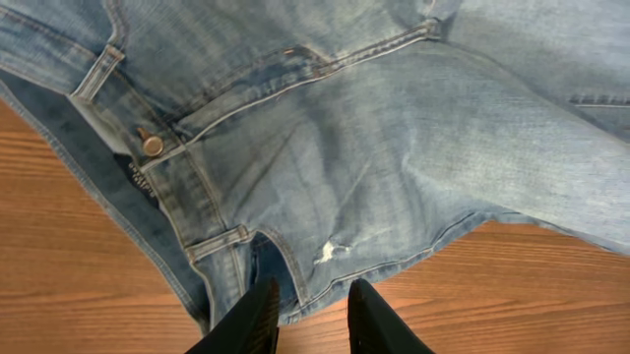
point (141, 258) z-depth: 31 cm
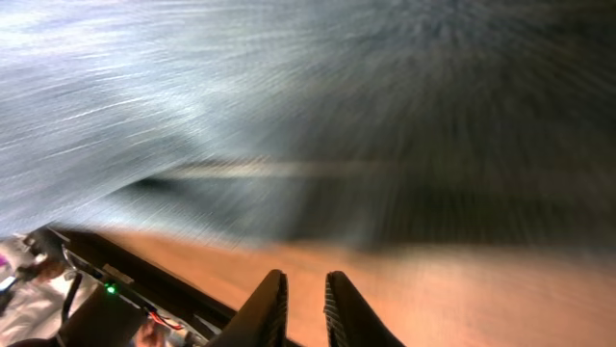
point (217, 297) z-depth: 25 cm
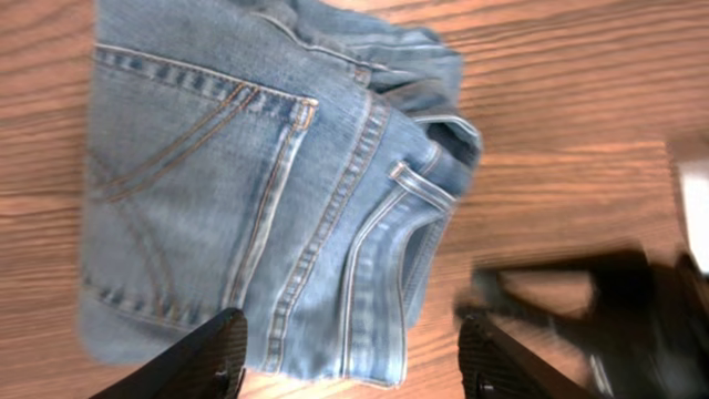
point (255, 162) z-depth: 23 cm
